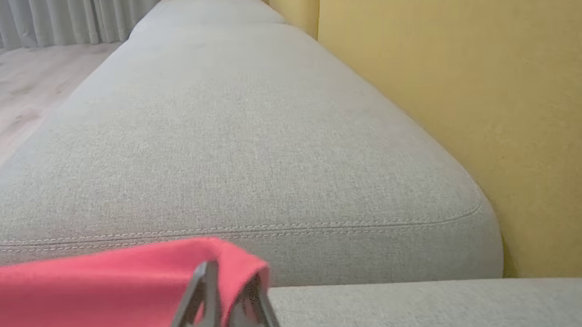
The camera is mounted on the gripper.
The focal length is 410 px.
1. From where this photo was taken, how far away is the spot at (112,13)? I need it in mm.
Somewhere near 3155 millimetres.
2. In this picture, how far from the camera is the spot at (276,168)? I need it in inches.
Around 15.9 inches.
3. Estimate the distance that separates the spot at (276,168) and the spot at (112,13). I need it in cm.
It comes to 327.7 centimetres.
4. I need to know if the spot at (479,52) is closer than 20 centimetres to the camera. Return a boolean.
false
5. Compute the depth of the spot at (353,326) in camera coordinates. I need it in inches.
Roughly 8.2 inches from the viewpoint.
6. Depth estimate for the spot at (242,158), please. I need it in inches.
Looks like 16.3 inches.
